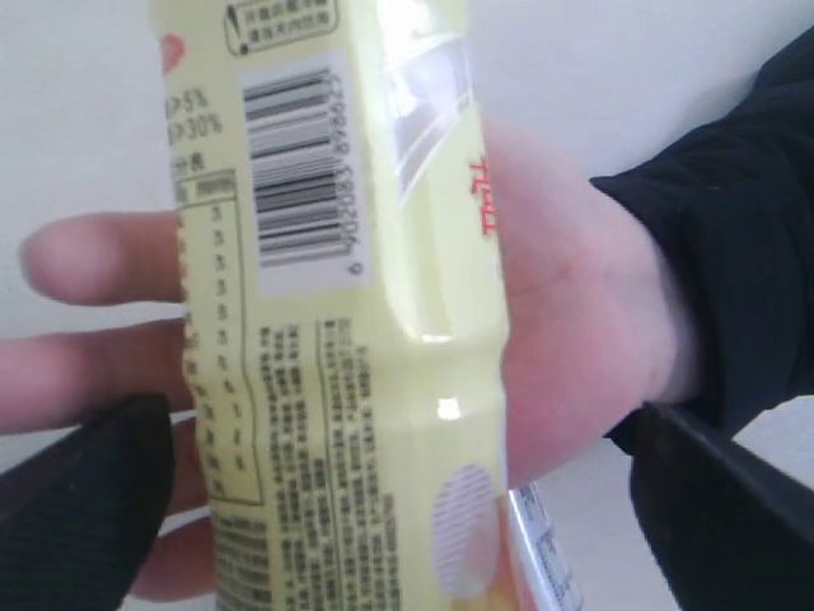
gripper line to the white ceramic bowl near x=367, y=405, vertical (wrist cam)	no white ceramic bowl visible
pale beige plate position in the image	no pale beige plate visible
